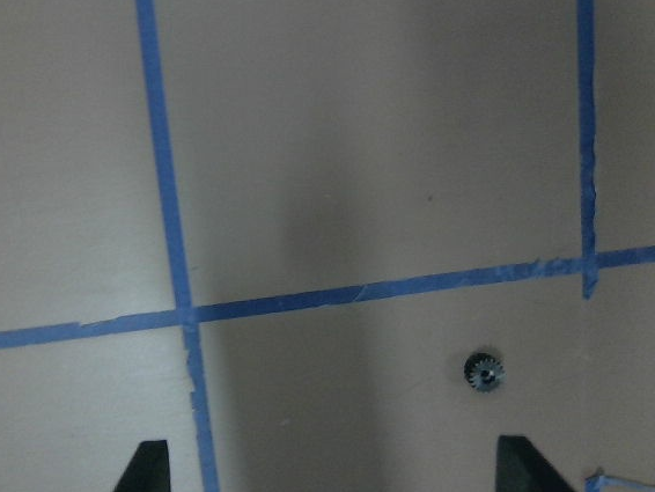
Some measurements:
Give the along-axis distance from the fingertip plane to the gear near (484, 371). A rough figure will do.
17 cm
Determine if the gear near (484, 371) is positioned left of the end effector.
no
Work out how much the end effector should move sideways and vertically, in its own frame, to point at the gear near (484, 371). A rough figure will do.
right 11 cm; down 3 cm
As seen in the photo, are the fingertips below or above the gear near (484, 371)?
below
